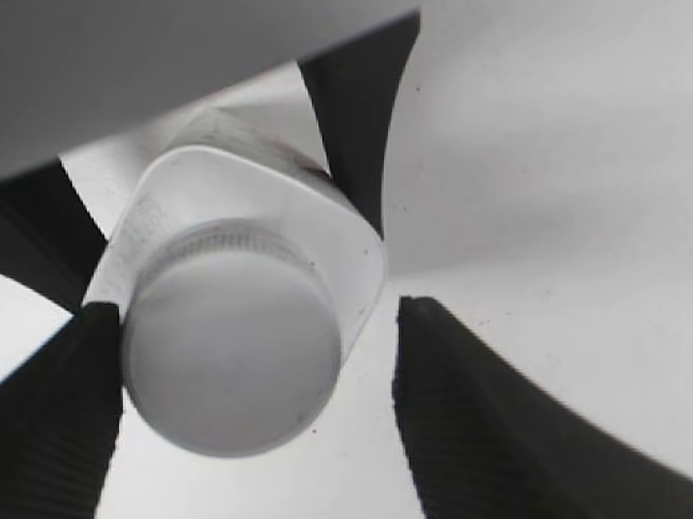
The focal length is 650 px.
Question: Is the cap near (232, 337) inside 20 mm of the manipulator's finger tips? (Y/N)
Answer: Y

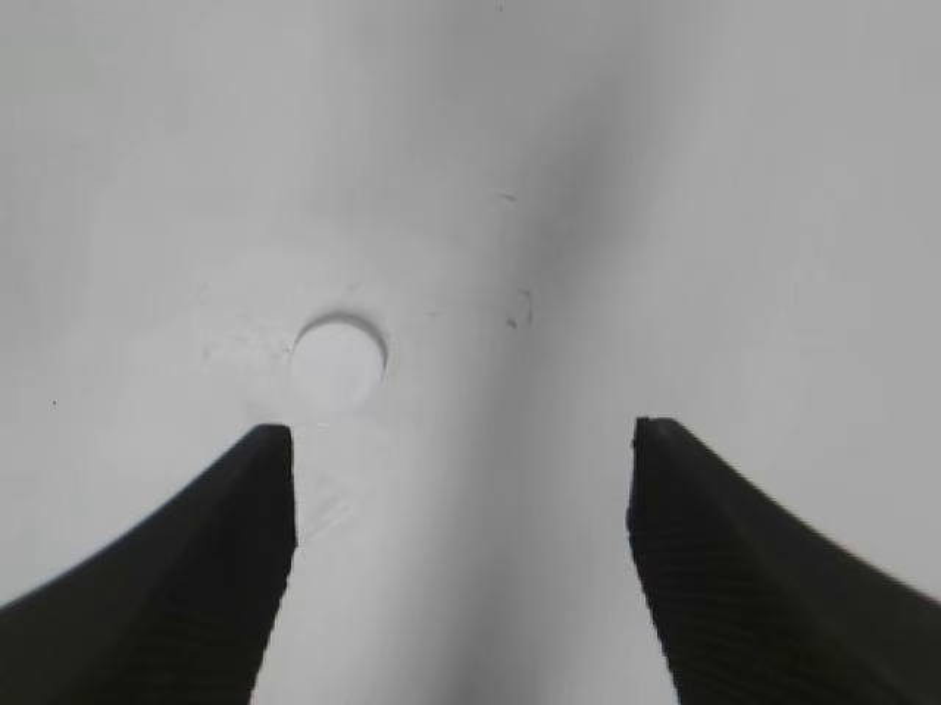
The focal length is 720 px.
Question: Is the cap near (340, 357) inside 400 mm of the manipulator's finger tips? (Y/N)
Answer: Y

